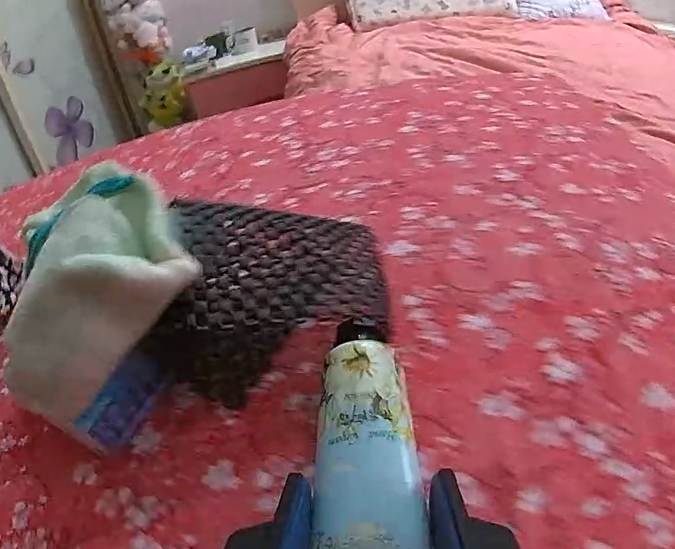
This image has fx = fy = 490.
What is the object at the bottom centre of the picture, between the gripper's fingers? a light blue hand cream tube
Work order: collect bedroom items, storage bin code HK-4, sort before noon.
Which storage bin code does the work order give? HK-4
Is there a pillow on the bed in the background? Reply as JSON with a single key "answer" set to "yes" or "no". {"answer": "yes"}
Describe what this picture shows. A gripper holds a tube over a red flowered bedspread, where a dark woven item and a pale cloth lie, with a bed and a bedside table behind.
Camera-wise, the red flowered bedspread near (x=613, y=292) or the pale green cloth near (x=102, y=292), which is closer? The pale green cloth
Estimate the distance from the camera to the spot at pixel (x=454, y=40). About 1490 mm
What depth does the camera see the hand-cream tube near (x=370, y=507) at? About 94 mm
